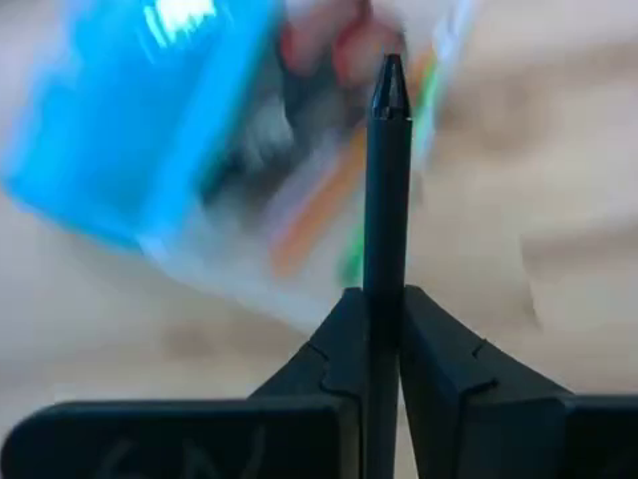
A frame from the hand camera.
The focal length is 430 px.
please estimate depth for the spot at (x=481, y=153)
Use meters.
0.235 meters.
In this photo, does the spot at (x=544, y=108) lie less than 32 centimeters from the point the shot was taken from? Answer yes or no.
Yes.
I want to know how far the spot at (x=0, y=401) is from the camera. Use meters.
0.319 meters.
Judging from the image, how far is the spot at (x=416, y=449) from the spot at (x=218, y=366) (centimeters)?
20.2 centimeters.
